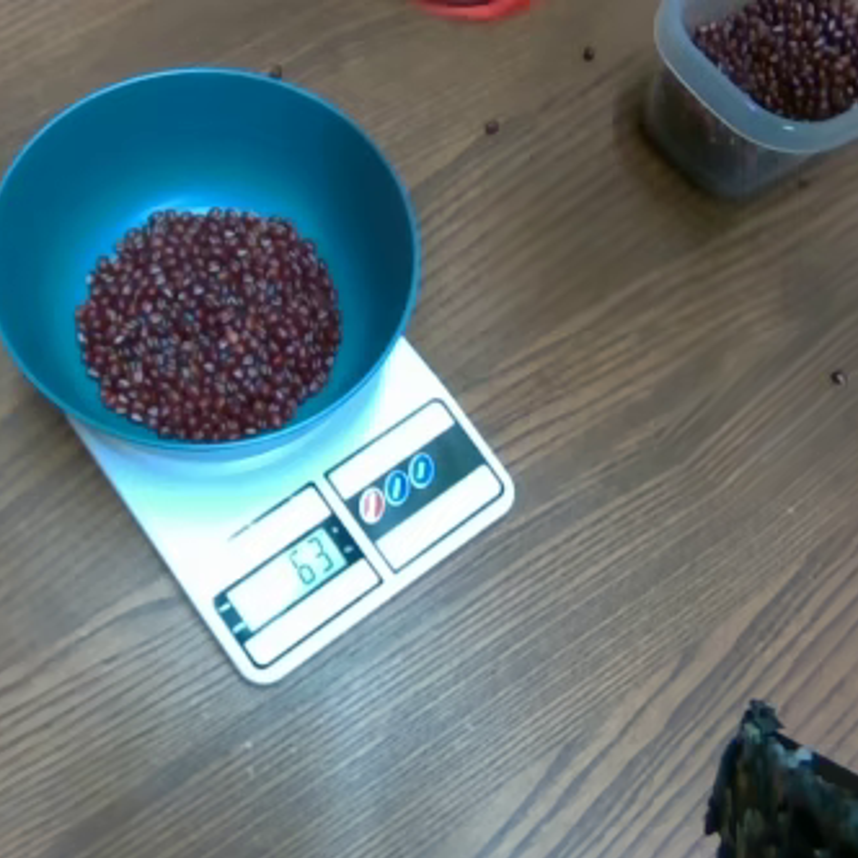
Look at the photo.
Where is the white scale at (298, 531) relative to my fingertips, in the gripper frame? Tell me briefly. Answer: Go 0.5 inches left, 4.6 inches down and 10.0 inches forward.
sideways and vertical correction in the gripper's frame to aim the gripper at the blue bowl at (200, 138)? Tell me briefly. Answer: Shift 2.2 inches left and 1.6 inches up.
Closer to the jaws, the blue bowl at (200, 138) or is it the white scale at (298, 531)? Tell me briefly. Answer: The white scale — that one's closer.
